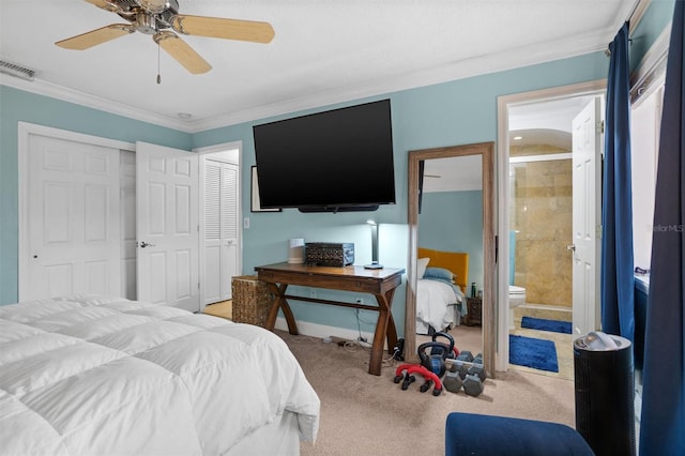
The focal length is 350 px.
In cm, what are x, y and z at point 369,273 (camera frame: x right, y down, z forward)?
(21, 36, 277)

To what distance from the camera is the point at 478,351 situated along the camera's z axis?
106 inches

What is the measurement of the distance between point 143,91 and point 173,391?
330 centimetres

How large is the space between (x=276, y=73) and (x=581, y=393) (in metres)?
2.99

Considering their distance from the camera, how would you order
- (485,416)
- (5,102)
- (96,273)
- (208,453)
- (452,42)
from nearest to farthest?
(208,453)
(485,416)
(452,42)
(5,102)
(96,273)

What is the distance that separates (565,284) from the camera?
15.2ft

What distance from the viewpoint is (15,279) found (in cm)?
304

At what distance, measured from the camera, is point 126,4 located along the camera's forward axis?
1668 millimetres

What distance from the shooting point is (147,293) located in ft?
12.6

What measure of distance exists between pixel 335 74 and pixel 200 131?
2245 mm

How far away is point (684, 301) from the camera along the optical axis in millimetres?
1269

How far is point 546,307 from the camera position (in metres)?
4.57

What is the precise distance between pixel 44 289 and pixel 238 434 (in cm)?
316

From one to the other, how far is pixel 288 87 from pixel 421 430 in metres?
2.95

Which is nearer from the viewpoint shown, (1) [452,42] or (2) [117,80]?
(1) [452,42]

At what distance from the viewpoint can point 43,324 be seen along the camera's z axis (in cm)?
148

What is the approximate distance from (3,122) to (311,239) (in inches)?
110

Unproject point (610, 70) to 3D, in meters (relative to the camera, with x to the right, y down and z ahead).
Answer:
(1.64, -0.97, 2.17)

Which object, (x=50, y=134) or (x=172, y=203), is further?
(x=172, y=203)

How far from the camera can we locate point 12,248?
119 inches

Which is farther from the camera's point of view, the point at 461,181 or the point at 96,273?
the point at 96,273

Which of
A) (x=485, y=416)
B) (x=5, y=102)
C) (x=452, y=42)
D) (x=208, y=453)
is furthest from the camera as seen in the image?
(x=5, y=102)

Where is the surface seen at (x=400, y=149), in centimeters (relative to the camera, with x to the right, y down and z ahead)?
(51, -69, 309)
